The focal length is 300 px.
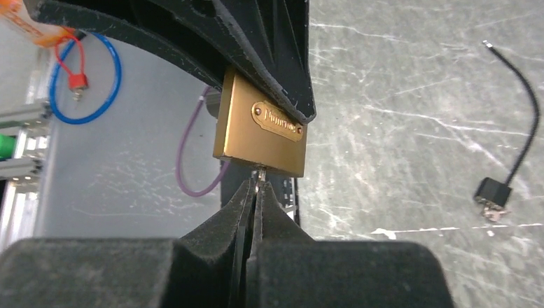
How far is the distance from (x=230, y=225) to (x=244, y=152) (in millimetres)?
51

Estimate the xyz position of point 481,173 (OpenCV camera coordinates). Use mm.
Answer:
(296, 28, 429)

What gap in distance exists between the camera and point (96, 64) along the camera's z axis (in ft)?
2.101

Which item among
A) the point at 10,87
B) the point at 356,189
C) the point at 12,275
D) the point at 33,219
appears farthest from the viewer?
the point at 10,87

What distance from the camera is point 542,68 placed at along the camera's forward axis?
1.471ft

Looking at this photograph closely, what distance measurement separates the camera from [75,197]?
56.6cm

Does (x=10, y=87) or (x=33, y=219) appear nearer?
(x=33, y=219)

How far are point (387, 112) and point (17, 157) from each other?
74.0 centimetres

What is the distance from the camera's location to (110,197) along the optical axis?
549 millimetres

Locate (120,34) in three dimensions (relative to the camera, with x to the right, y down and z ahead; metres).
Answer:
(-0.063, -0.050, 0.124)

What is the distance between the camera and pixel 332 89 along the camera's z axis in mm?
512

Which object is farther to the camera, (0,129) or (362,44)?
(0,129)

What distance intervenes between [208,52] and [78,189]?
1.830 feet

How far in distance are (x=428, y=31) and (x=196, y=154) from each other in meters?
0.445

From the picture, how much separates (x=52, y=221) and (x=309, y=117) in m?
0.612

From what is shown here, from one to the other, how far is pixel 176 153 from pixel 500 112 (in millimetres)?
519

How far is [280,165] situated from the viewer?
149 millimetres

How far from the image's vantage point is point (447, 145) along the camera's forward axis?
0.449 m

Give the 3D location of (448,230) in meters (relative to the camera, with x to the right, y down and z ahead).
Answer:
(0.243, 0.105, 0.420)

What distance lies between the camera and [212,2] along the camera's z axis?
0.339 feet

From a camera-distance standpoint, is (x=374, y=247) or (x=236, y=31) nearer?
(x=374, y=247)

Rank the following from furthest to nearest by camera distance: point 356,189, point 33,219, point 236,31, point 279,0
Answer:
point 33,219, point 356,189, point 279,0, point 236,31

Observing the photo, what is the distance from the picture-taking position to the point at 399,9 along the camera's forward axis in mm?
525
